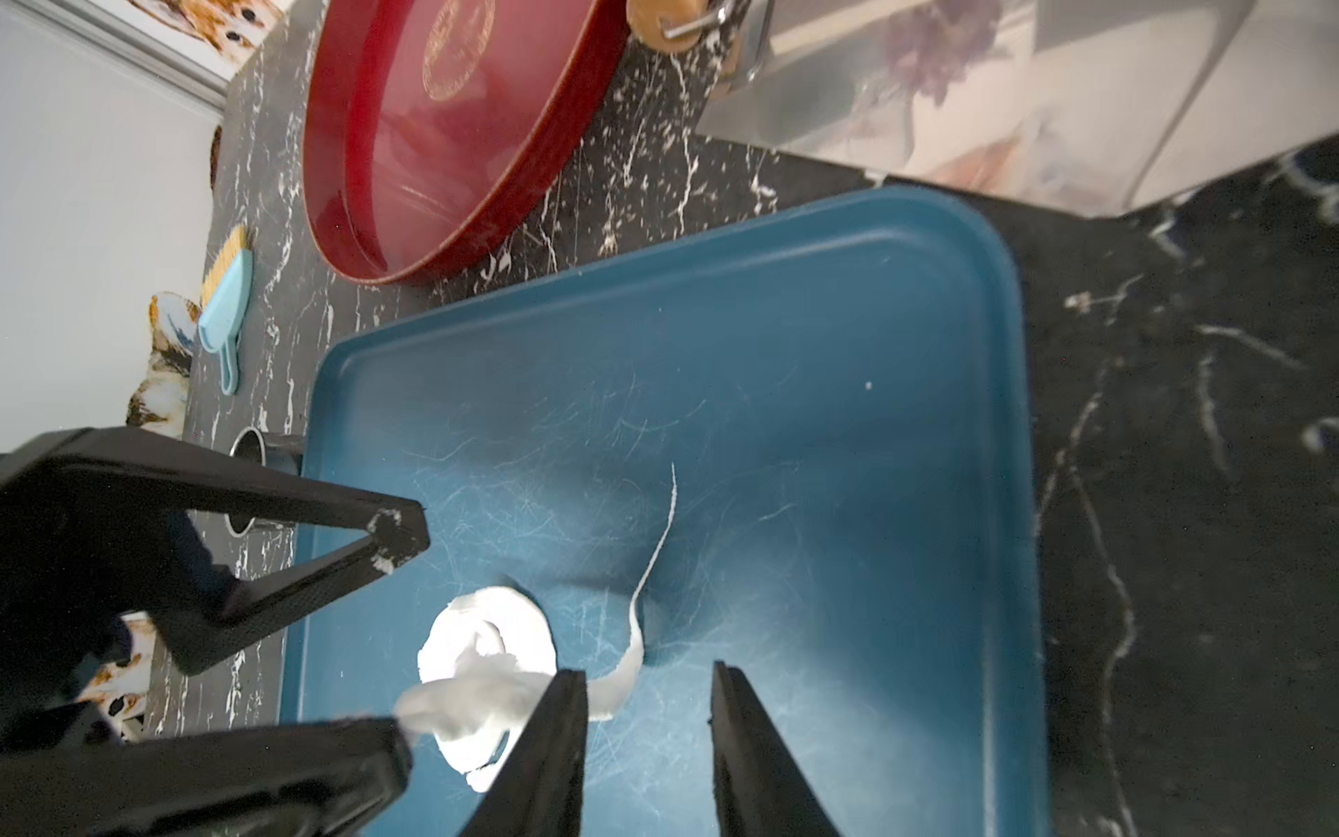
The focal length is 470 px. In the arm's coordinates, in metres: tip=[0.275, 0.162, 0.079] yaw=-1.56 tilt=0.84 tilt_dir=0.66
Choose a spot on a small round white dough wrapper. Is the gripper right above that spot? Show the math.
Small round white dough wrapper: at (495, 620)
Spot straight below the gripper: (759, 630)
Offset right in the image ≈ -0.118 m
Offset up in the image ≈ -0.011 m (as if seen from straight overhead; perspective puts the point's pixel above the landing spot)
Image right, in the arm's axes = (cos(yaw), sin(yaw)) = (cos(-1.56), sin(-1.56)) = (0.011, -1.000)
Image up, in the arm's axes = (-sin(yaw), cos(yaw)) = (1.000, 0.011)
Move = offset right · image right + offset up · image up = -0.118 · (0.011, -1.000) + (-0.011) · (1.000, 0.011) = (-0.012, 0.118) m
New position = tip + move = (0.275, 0.162) + (-0.012, 0.118) = (0.263, 0.280) m
Distance to move = √((-0.012)² + 0.118²) = 0.119 m
Lined up (within 0.02 m)? 0.119 ≥ 0.02, so no
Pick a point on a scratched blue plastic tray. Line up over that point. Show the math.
Scratched blue plastic tray: at (797, 353)
Spot straight below the gripper: (759, 630)
Offset right in the image ≈ 0.015 m
Offset up in the image ≈ 0.080 m
Image right, in the arm's axes = (cos(yaw), sin(yaw)) = (cos(-1.56), sin(-1.56)) = (0.011, -1.000)
Image up, in the arm's axes = (-sin(yaw), cos(yaw)) = (1.000, 0.011)
Move = offset right · image right + offset up · image up = 0.015 · (0.011, -1.000) + 0.080 · (1.000, 0.011) = (0.080, -0.014) m
New position = tip + move = (0.275, 0.162) + (0.080, -0.014) = (0.355, 0.148) m
Distance to move = √(0.080² + (-0.014)²) = 0.081 m
Lined up before the move (within 0.02 m)? 0.081 ≥ 0.02, so no
